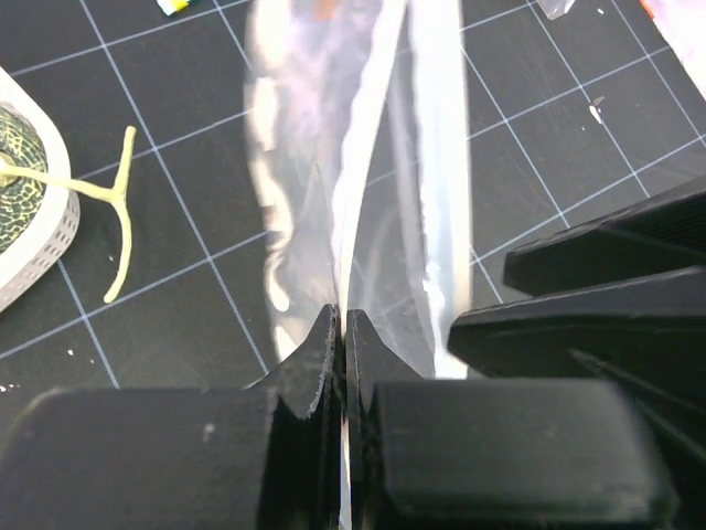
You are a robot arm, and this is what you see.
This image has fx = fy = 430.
Input: Work out how far the surface at [180, 282] is from the camera's viewpoint.
Output: 35.2 centimetres
Input: Of the surface at [588, 342] and the surface at [182, 325], which has the smaller depth?
Output: the surface at [588, 342]
Input: distance from camera to the surface at [510, 178]?
Output: 42.4 centimetres
